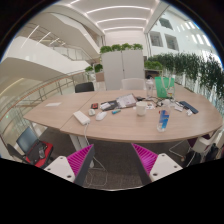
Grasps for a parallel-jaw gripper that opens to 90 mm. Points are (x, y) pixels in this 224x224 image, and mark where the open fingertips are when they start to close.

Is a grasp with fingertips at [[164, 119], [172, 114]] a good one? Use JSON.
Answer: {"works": false, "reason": "misses"}

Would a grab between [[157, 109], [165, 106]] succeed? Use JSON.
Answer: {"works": false, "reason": "slips"}

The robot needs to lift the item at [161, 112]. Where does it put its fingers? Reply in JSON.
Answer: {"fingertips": [[160, 107], [172, 111]]}

